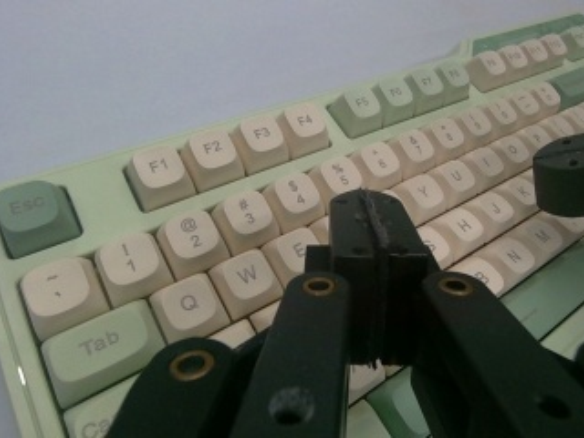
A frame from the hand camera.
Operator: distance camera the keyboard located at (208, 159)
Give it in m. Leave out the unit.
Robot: 0.136
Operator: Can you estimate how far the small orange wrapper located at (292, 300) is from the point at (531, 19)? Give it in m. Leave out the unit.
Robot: not in view
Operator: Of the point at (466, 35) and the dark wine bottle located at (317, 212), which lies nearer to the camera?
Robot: not in frame
